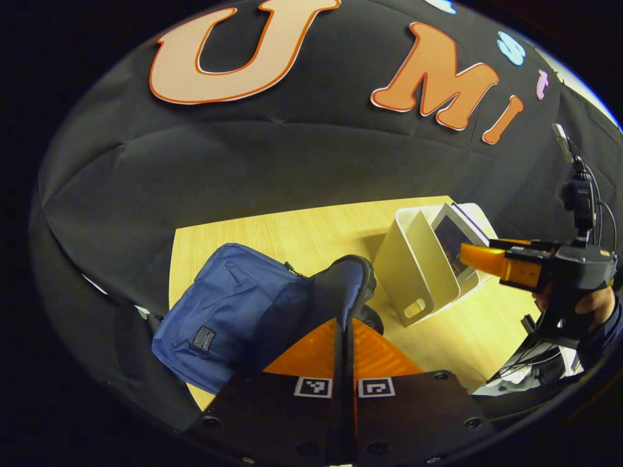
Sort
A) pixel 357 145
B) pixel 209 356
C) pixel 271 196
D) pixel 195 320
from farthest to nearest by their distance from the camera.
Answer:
pixel 271 196
pixel 357 145
pixel 195 320
pixel 209 356

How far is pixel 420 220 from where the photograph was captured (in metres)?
0.443

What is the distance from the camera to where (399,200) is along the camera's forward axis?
2.440 ft

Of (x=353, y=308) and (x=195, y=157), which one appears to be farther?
(x=195, y=157)

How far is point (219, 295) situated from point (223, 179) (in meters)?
0.298

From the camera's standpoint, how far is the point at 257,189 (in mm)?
522

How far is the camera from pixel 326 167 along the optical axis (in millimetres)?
512

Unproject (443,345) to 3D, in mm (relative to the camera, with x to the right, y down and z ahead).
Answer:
(329, 329, 379)

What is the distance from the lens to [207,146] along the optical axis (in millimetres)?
364

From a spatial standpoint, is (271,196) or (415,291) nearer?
(415,291)

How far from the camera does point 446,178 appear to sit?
0.677 m

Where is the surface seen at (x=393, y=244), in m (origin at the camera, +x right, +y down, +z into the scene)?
(0.187, 0.029, 0.447)

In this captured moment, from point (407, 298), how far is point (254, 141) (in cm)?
51.5

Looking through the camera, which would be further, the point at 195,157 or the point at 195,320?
the point at 195,157

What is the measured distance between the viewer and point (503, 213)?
2.822 ft

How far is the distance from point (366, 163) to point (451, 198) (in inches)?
24.44

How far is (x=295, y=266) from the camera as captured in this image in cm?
53.2

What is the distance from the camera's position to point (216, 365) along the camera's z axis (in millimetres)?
256

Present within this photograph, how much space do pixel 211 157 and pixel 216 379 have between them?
0.485 meters

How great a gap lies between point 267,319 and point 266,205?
0.369m

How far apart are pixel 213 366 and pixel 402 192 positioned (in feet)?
2.634

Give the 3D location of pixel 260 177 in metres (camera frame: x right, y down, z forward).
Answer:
(-0.129, -0.157, 0.488)

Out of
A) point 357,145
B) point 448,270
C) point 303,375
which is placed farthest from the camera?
point 357,145
